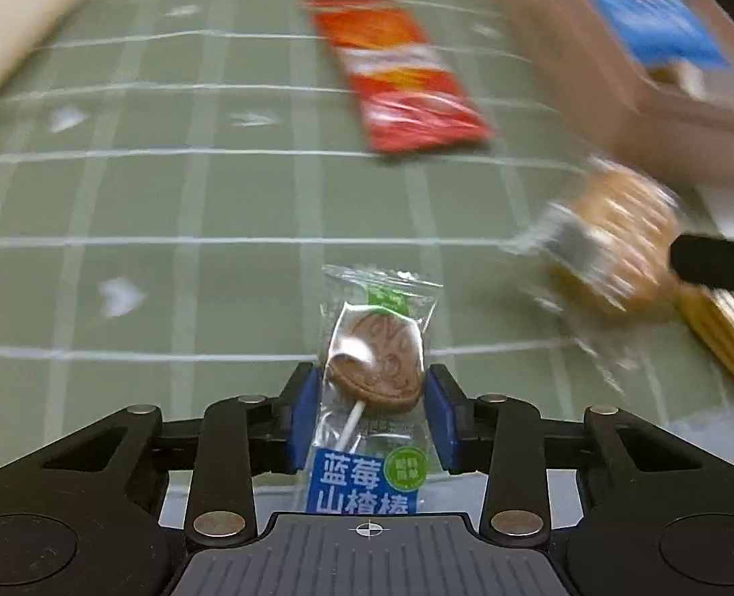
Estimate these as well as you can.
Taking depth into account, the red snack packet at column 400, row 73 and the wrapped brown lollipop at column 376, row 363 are 17 cm apart.
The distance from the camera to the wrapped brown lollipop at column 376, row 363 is 15 cm.
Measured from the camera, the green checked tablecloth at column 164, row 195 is 20 cm away.
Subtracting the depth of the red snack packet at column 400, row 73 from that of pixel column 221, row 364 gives -7 cm.
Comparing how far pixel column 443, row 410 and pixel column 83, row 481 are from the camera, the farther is pixel column 443, row 410.
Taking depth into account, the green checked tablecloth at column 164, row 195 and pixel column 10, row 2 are 16 cm apart.
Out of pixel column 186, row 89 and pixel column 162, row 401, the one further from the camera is pixel column 186, row 89.
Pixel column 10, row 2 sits 19 cm from the camera.
